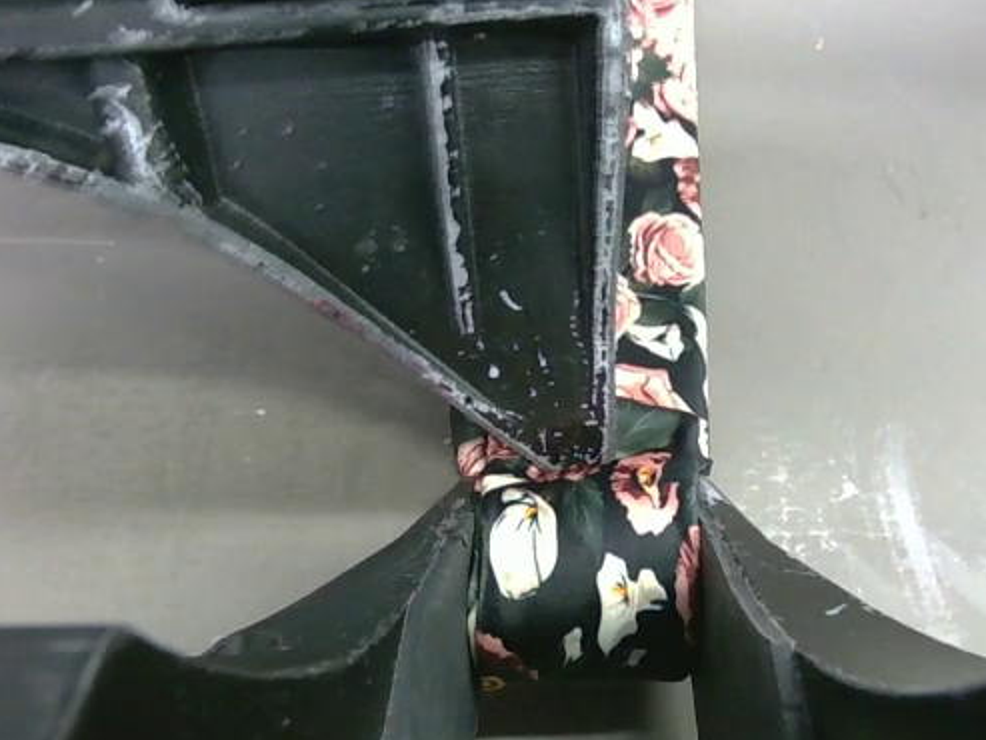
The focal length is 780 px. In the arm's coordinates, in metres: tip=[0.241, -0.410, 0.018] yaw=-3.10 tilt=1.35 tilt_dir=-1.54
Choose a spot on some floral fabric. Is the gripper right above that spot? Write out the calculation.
Floral fabric: at (585, 555)
Spot straight below the gripper: (585, 497)
Offset right in the picture ≈ -0.001 m
Offset up in the picture ≈ -0.017 m
Picture right, in the arm's axes = (cos(yaw), sin(yaw)) = (cos(-3.10), sin(-3.10)) = (-0.999, -0.042)
Picture up, in the arm's axes = (-sin(yaw), cos(yaw)) = (0.042, -0.999)
Move = offset right · picture right + offset up · picture up = -0.001 · (-0.999, -0.042) + (-0.017) · (0.042, -0.999) = (0.000, 0.017) m
Target = tip + move = (0.241, -0.410) + (0.000, 0.017) = (0.241, -0.393) m
Length of the move = √(0.000² + 0.017²) = 0.017 m
Lined up (within 0.02 m)? 0.017 < 0.02, so yes
